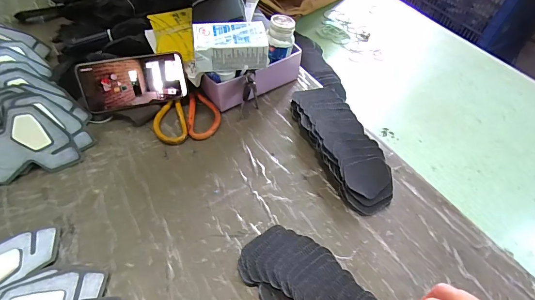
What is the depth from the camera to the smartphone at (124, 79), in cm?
51.1
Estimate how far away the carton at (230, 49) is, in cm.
48.9
